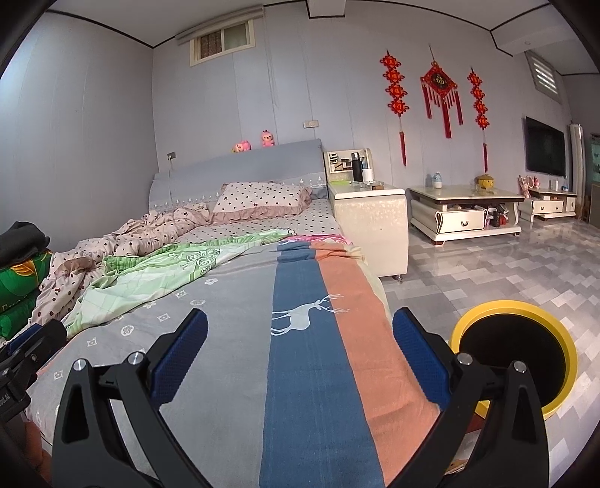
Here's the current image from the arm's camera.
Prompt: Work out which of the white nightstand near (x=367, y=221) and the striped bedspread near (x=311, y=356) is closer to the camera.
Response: The striped bedspread.

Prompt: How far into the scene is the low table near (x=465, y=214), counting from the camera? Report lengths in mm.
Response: 1727 mm.

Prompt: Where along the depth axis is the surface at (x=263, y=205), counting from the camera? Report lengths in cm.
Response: 173 cm.

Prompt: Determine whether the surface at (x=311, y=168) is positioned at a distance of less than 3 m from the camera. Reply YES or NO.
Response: YES.

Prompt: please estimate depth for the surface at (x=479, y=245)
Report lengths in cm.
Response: 172 cm.

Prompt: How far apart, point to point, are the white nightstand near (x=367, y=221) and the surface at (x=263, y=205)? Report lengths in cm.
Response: 81 cm.

